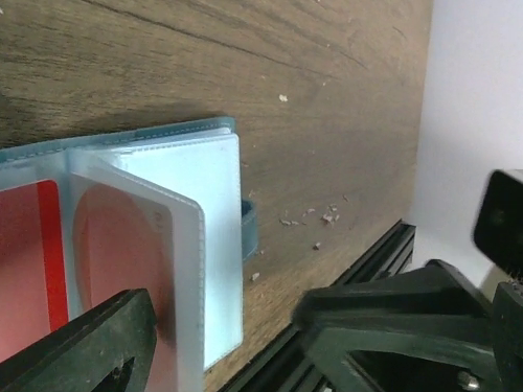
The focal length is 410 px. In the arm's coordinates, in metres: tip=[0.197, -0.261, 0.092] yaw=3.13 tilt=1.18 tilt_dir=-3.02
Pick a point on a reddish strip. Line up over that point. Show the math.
Reddish strip: at (47, 189)
Where the gripper would land: (68, 244)
Error right in the image ≈ -0.009 m
Error up in the image ≈ 0.023 m
Image right, in the arm's axes = (cos(yaw), sin(yaw)) = (cos(3.13), sin(3.13)) = (-1.000, 0.012)
Image up, in the arm's axes = (-sin(yaw), cos(yaw)) = (-0.012, -1.000)
Move = error right * image right + error up * image up = -0.009 * (-1.000, 0.012) + 0.023 * (-0.012, -1.000) = (0.009, -0.023) m
Goal = tip + move = (0.197, -0.261) + (0.009, -0.023) = (0.206, -0.284) m
Distance to move = sqrt(0.009^2 + (-0.023)^2) = 0.025 m
Already lined up (within 0.02 m)? 0.025 >= 0.02, so no
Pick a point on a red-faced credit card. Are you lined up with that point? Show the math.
Red-faced credit card: at (24, 295)
Where the gripper would land: (68, 244)
Error right in the image ≈ -0.021 m
Error up in the image ≈ -0.001 m
Image right, in the arm's axes = (cos(yaw), sin(yaw)) = (cos(3.13), sin(3.13)) = (-1.000, 0.012)
Image up, in the arm's axes = (-sin(yaw), cos(yaw)) = (-0.012, -1.000)
Move = error right * image right + error up * image up = -0.021 * (-1.000, 0.012) + (-0.001) * (-0.012, -1.000) = (0.021, 0.001) m
Goal = tip + move = (0.197, -0.261) + (0.021, 0.001) = (0.218, -0.260) m
Distance to move = sqrt(0.021^2 + 0.001^2) = 0.021 m
Lined up (within 0.02 m)? 0.021 >= 0.02, so no
